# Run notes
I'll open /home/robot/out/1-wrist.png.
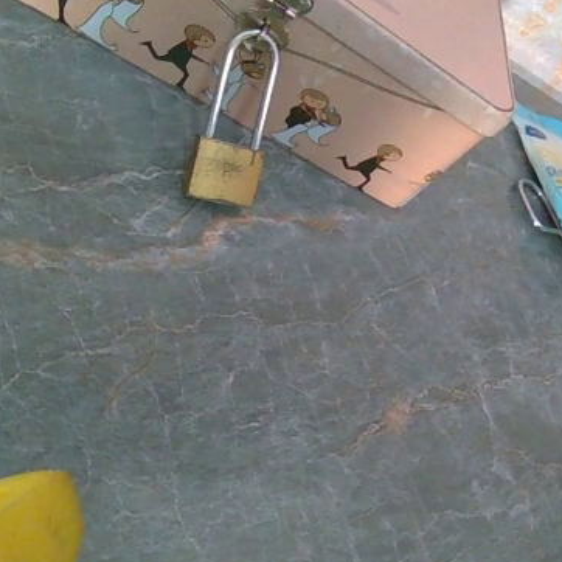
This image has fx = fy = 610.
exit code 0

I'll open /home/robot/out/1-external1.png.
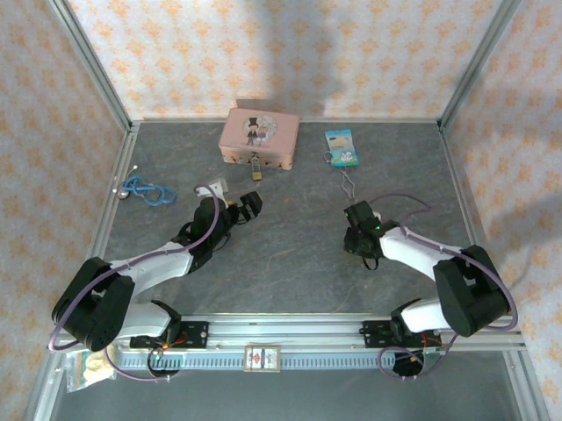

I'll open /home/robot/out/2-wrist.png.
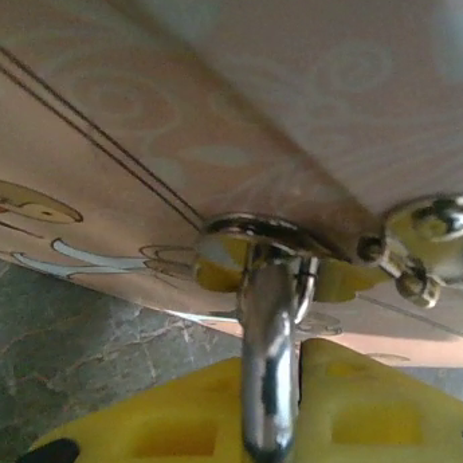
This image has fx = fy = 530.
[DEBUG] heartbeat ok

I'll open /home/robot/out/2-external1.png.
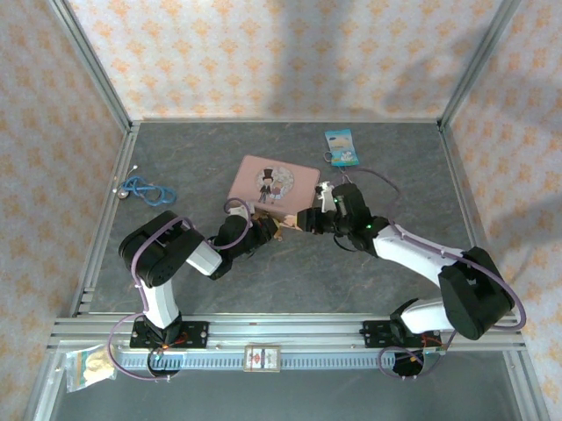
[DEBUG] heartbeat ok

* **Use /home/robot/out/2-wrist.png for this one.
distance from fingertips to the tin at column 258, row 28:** 0.075 m
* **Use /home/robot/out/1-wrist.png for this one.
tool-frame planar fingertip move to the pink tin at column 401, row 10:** right 0.013 m and up 0.060 m
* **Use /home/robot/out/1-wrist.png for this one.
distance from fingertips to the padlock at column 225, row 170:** 0.190 m
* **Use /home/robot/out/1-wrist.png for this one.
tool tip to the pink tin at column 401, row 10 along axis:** 0.226 m
